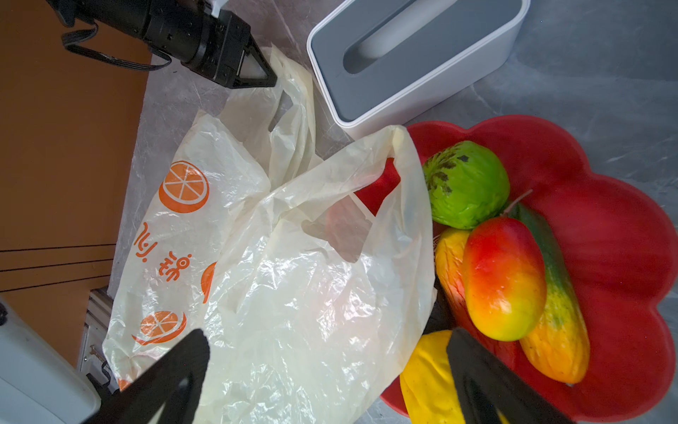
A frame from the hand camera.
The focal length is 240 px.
Operator: Lateral avoidance of the red flower-shaped dish at (x=613, y=230): which direction should the gripper move?
Robot: left
Operator: Horizontally in the photo, is the path from the round bumpy green fruit at (x=464, y=172) to the red flower-shaped dish at (x=613, y=230) to the right or to the left?
Robot: right
